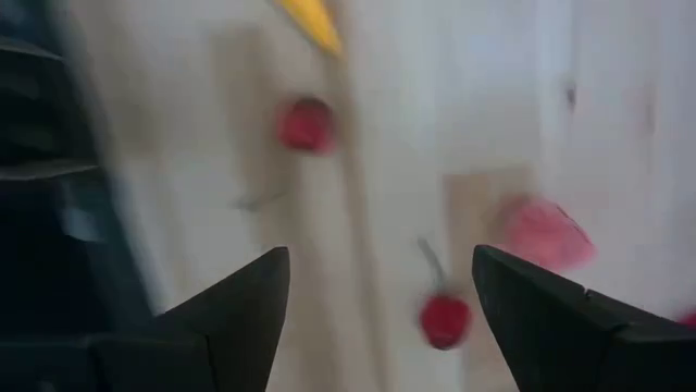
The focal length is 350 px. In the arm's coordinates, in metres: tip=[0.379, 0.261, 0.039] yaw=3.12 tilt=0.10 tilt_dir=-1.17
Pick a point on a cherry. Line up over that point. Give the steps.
Cherry: pixel (445, 319)
Spot straight below the gripper: (377, 212)
Error right in the picture ≈ 0.029 m
Error up in the picture ≈ -0.042 m
Picture right, in the arm's axes = (cos(yaw), sin(yaw)) = (cos(3.12), sin(3.12)) = (-1.000, 0.022)
Picture up, in the arm's axes = (-sin(yaw), cos(yaw)) = (-0.022, -1.000)
Move = error right × picture right + error up × picture up = 0.029 × (-1.000, 0.022) + (-0.042) × (-0.022, -1.000) = (-0.028, 0.043) m
Target = tip + move = (0.379, 0.261) + (-0.028, 0.043) = (0.351, 0.304) m
Length of the move = √((-0.028)² + 0.043²) = 0.051 m
Lined up already (within 0.02 m)? 0.051 ≥ 0.02, so no
